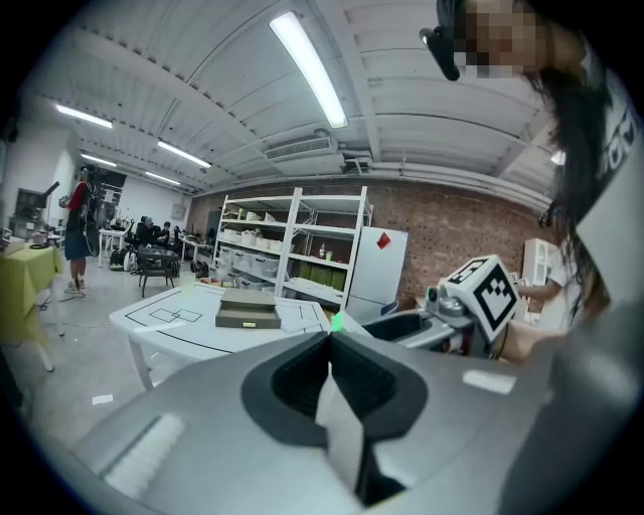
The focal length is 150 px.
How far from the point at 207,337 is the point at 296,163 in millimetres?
2776

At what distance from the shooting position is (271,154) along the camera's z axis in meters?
2.330

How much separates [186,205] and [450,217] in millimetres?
7938

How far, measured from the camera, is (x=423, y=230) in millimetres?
2039

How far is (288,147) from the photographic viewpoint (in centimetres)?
211.8

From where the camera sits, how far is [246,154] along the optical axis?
8.953 feet

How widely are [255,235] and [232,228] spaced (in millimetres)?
1174

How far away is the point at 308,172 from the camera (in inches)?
104.68

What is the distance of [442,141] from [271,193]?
3419 millimetres

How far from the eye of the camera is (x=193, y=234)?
428.6 centimetres

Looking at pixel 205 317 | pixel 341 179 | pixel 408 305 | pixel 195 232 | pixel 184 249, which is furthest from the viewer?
pixel 195 232

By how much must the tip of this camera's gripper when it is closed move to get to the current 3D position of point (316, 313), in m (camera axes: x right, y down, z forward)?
(-0.049, 0.251, 0.678)

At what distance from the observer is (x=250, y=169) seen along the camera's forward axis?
3409mm

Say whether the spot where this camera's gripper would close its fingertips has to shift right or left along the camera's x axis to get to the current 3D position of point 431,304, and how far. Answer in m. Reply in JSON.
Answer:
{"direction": "right", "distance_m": 0.140}

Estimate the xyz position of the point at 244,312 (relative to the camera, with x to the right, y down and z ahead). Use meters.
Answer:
(-0.344, 0.239, 0.589)

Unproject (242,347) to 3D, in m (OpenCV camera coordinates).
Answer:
(-0.243, 0.269, 0.380)

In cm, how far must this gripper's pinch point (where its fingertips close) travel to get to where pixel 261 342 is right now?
44.4

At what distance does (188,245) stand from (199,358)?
6124 millimetres

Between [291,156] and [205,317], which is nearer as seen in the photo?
[205,317]

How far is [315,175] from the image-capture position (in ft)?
8.755

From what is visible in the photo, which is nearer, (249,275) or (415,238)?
(415,238)

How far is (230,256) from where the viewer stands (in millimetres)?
2534

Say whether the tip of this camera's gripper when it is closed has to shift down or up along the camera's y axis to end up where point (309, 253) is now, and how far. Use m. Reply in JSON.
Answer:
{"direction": "up", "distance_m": 0.105}

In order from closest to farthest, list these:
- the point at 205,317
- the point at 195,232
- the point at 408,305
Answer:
the point at 205,317 → the point at 408,305 → the point at 195,232

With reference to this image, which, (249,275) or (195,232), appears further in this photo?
(195,232)

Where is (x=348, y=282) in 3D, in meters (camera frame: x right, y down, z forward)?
(0.288, 0.297, 1.755)

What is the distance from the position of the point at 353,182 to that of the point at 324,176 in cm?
54.1
